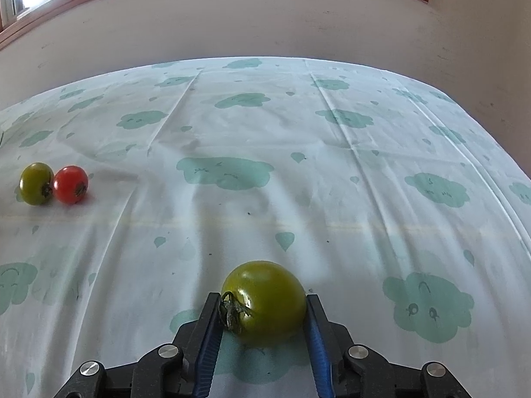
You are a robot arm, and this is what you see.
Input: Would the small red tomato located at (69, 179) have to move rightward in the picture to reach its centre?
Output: yes
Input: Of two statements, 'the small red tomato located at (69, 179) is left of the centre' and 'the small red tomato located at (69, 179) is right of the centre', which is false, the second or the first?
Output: the second
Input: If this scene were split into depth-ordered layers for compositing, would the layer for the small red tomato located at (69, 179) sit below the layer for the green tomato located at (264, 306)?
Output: yes
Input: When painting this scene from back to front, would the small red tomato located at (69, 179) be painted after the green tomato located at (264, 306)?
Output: no
